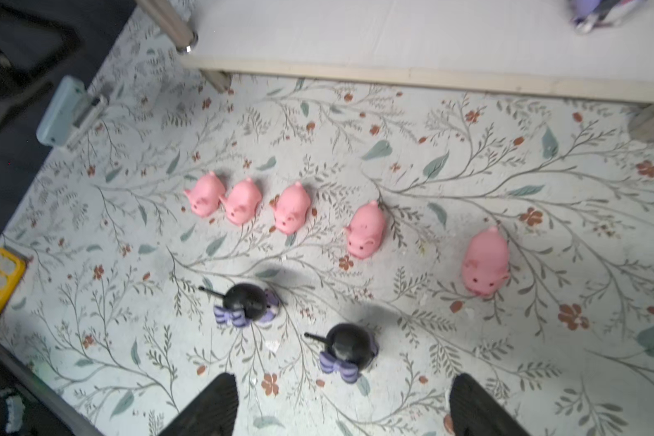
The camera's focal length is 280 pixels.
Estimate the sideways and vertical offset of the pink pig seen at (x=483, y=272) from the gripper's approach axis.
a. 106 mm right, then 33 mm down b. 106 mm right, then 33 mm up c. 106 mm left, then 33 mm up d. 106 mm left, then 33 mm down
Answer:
a
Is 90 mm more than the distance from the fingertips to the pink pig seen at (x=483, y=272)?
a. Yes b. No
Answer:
b
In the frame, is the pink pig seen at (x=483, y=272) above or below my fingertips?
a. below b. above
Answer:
b
